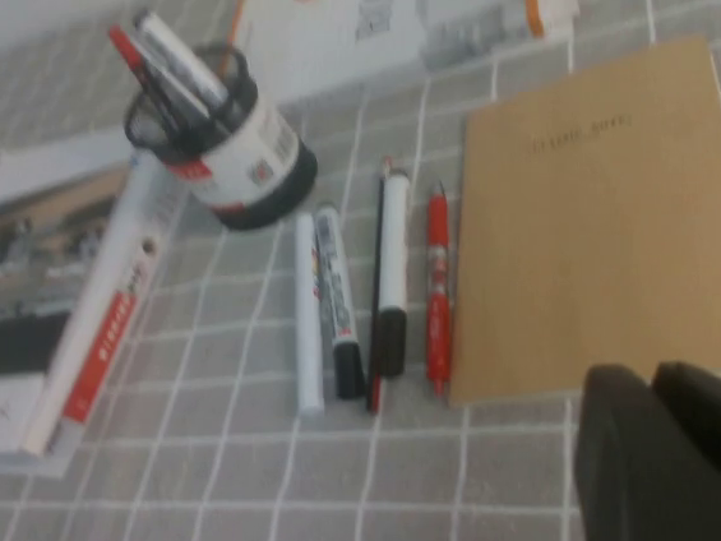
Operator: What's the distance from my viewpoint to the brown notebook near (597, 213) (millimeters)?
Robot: roughly 392 millimeters
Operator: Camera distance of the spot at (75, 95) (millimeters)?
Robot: roughly 781 millimeters
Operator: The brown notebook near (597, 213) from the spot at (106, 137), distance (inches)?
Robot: roughly 15.9 inches
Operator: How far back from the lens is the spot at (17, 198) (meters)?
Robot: roughly 0.633 meters
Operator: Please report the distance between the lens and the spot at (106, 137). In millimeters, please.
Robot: roughly 621 millimeters
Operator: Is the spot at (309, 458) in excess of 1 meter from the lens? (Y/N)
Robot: N
